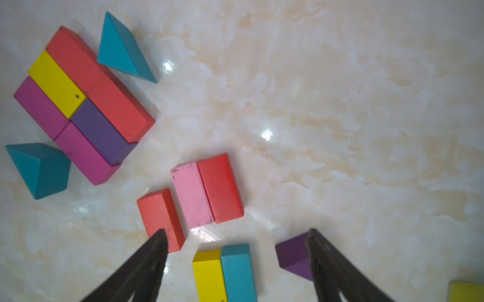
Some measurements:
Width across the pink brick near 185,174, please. roughly 0.028m
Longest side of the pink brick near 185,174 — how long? roughly 0.060m
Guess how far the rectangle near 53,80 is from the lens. roughly 0.168m
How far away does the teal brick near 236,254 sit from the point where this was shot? roughly 0.170m
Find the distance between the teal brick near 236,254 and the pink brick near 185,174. roughly 0.091m
